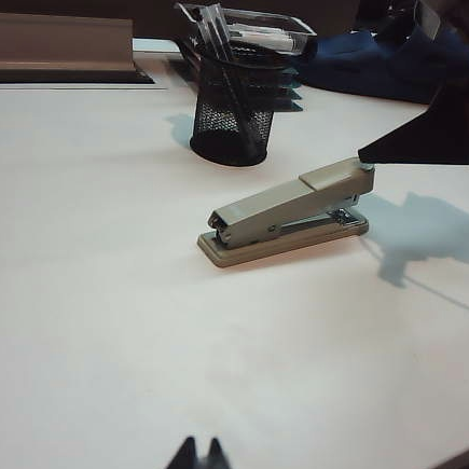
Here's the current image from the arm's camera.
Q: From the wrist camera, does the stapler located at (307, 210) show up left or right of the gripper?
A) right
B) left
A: A) right
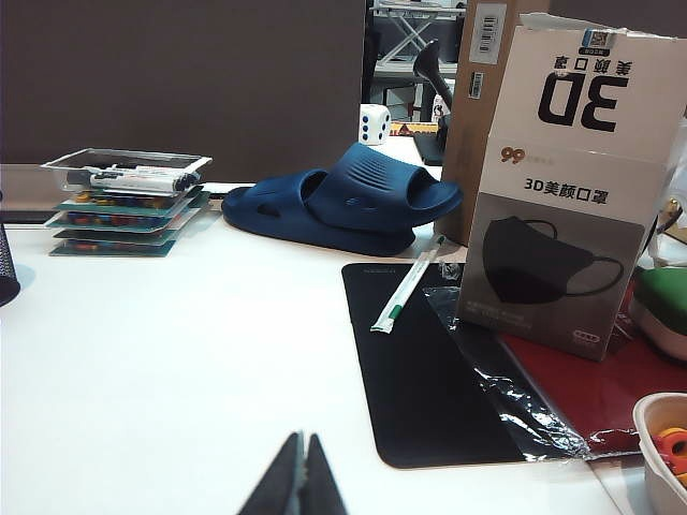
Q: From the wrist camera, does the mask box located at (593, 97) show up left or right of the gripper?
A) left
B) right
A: B) right
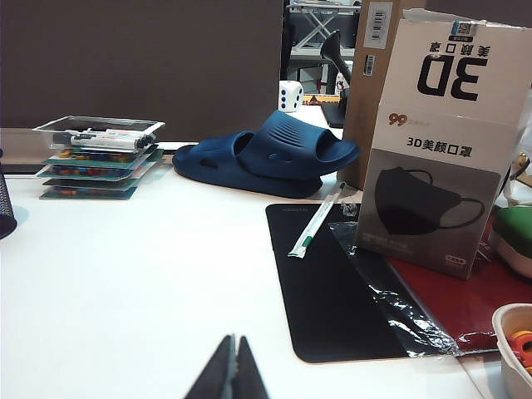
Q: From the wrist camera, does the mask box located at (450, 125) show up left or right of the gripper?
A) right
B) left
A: A) right
